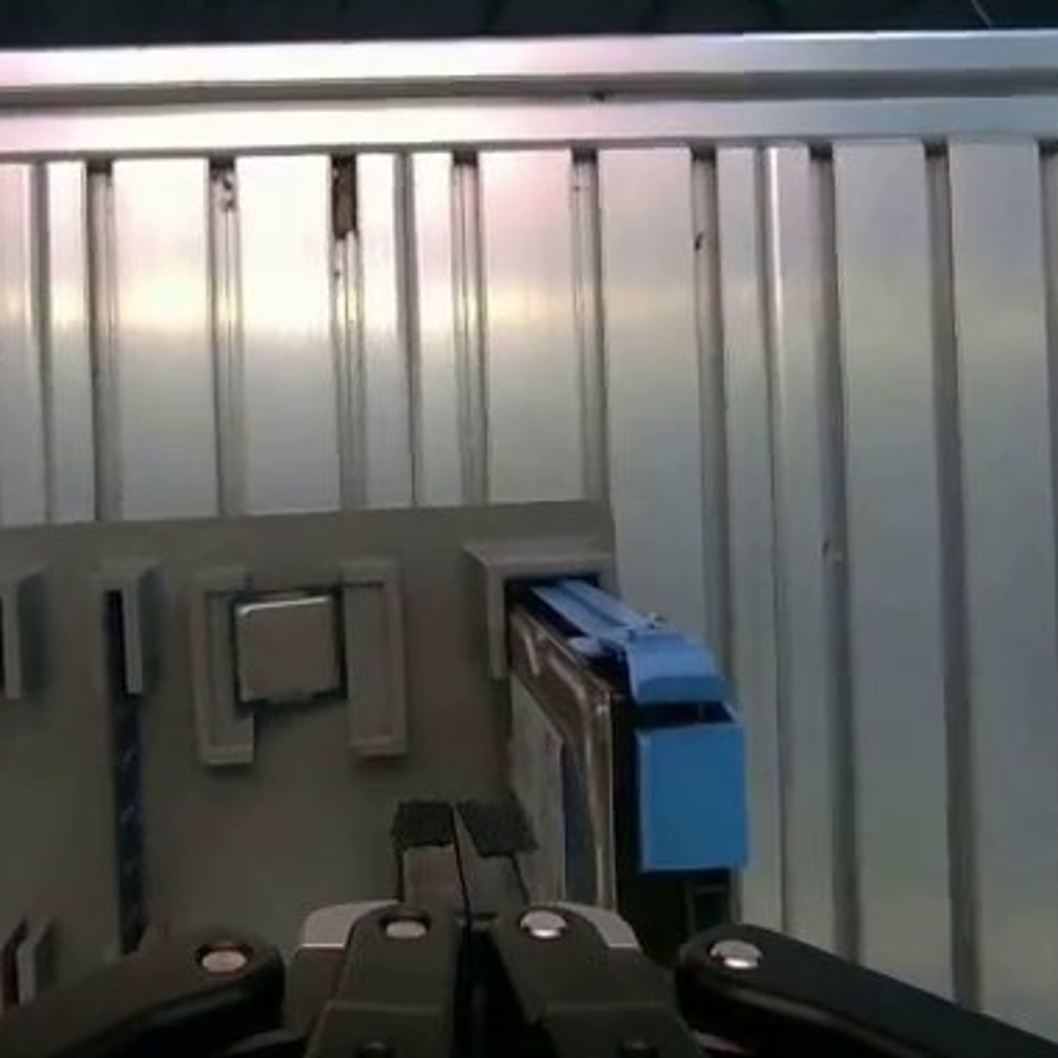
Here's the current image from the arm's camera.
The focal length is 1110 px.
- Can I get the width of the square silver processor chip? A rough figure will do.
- 3 centimeters
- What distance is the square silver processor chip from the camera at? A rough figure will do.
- 34 centimeters
